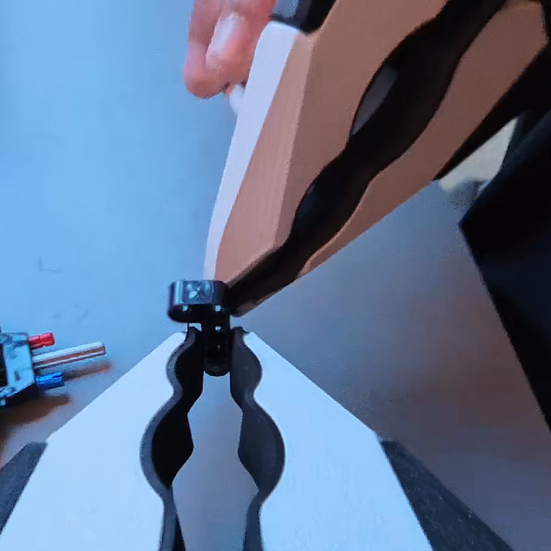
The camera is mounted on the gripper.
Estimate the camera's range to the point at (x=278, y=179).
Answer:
around 12.9 centimeters
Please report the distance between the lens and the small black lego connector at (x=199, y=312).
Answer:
around 13.1 centimeters
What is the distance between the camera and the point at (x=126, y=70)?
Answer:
around 26.4 centimeters
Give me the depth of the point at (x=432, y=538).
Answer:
around 7.3 centimeters
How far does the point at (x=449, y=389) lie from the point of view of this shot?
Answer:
around 18.6 centimeters
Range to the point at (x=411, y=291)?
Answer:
around 20.9 centimeters
